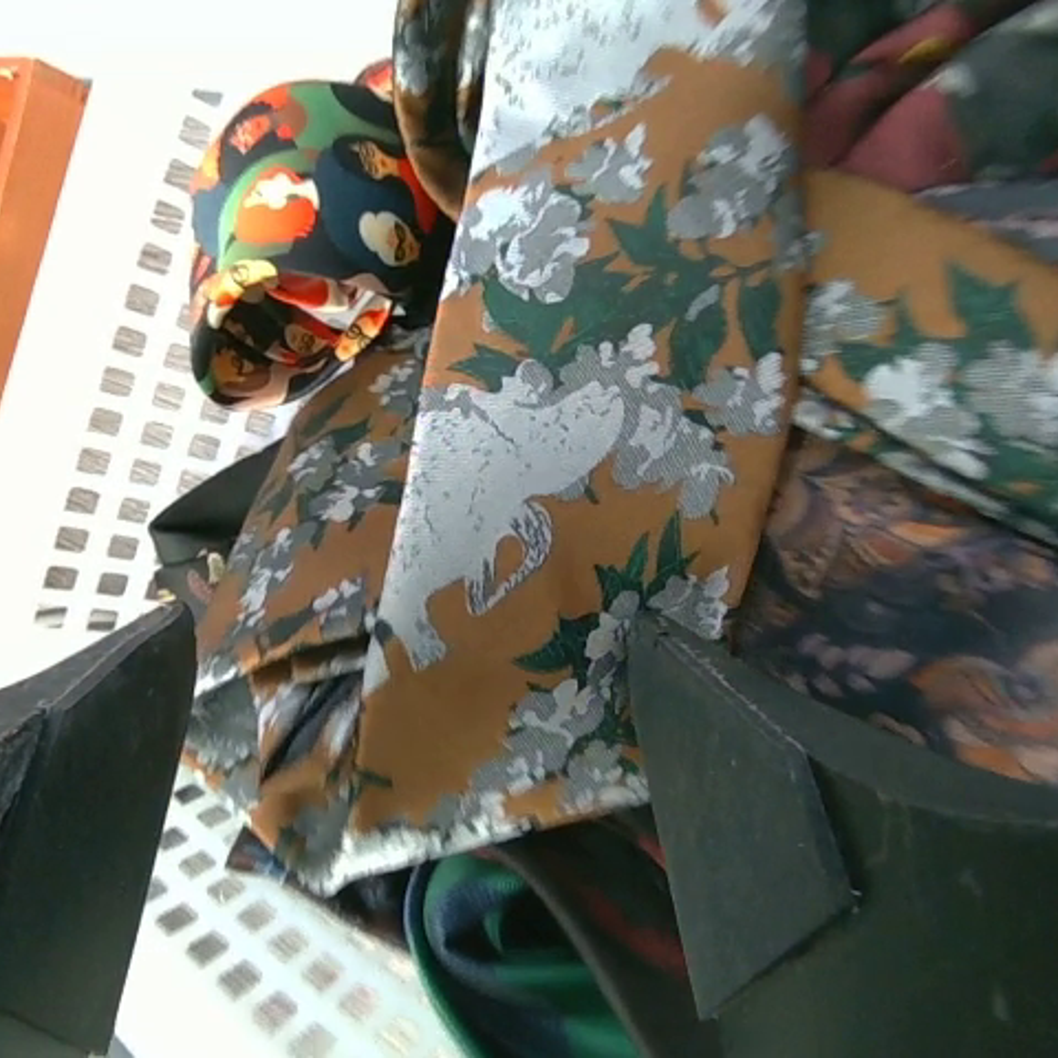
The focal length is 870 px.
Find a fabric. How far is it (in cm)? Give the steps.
Pixel: (318, 230)
Edge pixels: (320, 82), (320, 384)
Span in pixels = 384 − 82 = 302 px
Actual span ≈ 6.2 cm
Depth = focal length × actual span / span in pixels = 870 × 6.2 / 302 = 17.9 cm
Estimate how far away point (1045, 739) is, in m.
0.116
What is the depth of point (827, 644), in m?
0.134
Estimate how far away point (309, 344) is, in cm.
19.1
